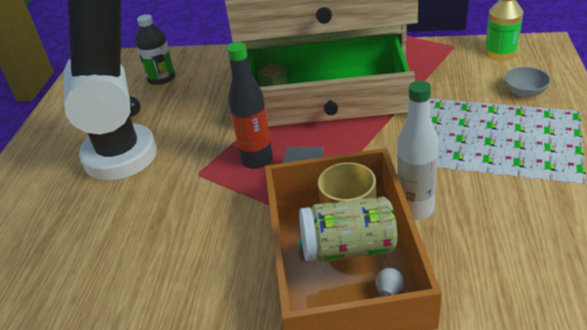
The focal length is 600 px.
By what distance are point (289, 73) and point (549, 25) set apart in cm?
184.4

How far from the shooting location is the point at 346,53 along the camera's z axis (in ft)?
4.183

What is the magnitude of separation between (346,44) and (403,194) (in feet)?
1.590

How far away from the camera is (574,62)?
4.092 ft

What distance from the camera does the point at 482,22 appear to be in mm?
2745

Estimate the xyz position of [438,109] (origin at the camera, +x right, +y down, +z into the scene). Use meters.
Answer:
(0.284, -0.109, 1.168)

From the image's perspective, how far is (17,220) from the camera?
1.045 meters

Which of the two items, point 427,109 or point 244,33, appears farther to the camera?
point 244,33

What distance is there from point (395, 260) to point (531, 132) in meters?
0.402

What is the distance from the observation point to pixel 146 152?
1107mm

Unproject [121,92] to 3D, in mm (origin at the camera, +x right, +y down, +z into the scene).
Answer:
(-288, -121, 1010)

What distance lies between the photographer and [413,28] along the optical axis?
273.0cm

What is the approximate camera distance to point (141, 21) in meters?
1.271

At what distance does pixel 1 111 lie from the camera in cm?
256.7

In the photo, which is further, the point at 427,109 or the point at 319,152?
the point at 319,152

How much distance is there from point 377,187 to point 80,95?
515 millimetres
